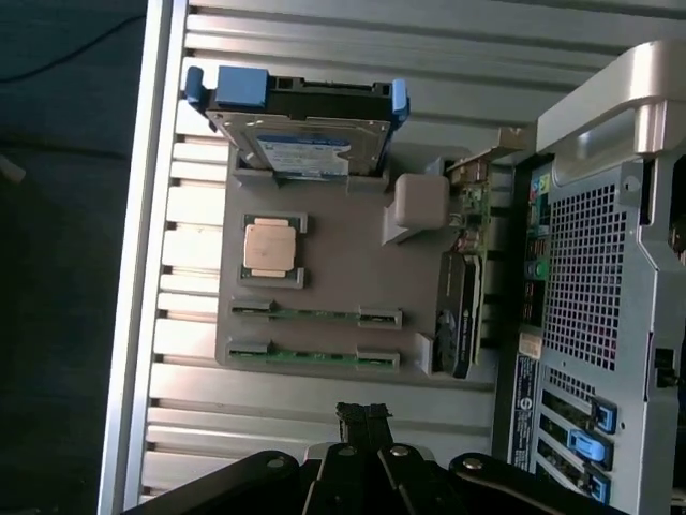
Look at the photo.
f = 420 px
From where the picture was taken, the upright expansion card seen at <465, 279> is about 29.9cm away.
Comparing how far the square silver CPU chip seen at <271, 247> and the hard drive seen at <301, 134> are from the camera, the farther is the square silver CPU chip.
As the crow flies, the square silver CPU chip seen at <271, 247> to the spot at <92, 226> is 110.3cm.
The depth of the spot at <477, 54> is 38.8cm.
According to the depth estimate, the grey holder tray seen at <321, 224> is 37.3cm from the camera.
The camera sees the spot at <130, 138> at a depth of 124.0cm.
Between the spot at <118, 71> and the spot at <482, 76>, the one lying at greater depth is the spot at <118, 71>.
